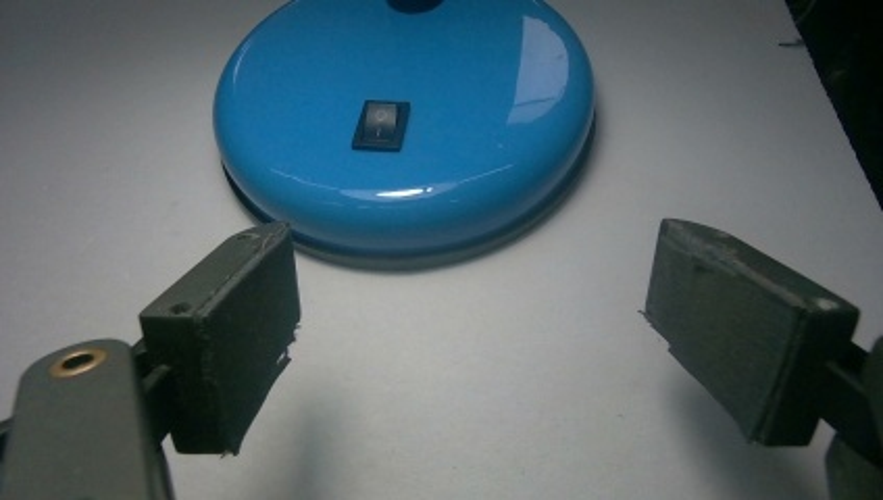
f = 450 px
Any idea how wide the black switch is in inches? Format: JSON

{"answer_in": 0.6}

